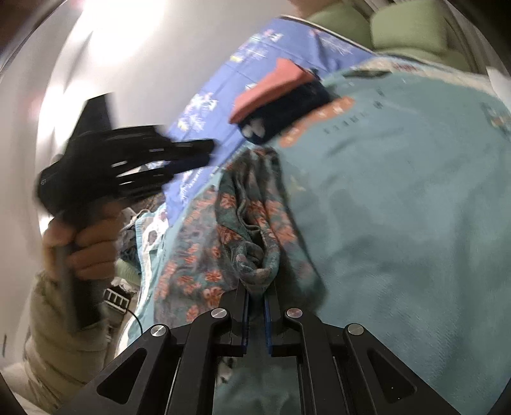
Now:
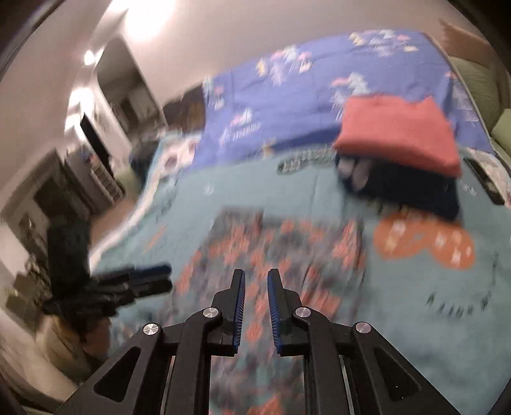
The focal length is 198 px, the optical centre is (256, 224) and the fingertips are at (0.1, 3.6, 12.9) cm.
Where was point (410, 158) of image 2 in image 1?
[273, 95]
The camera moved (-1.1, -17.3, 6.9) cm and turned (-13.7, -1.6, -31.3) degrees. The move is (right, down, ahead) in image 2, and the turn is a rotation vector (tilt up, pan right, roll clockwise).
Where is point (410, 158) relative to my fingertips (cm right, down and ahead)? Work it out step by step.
Same point in image 1: (273, 95)
Lens distortion: too large to triangulate
Depth by eye ≈ 18.1 cm
Right of the camera ≈ 19.1 cm
Down from the camera ≈ -8.3 cm
Offset = (right, down, depth) − fingertips = (19.1, -8.3, 18.1) − (0.1, 3.6, 12.9) = (19.0, -11.9, 5.2) cm
Between the fingers? no
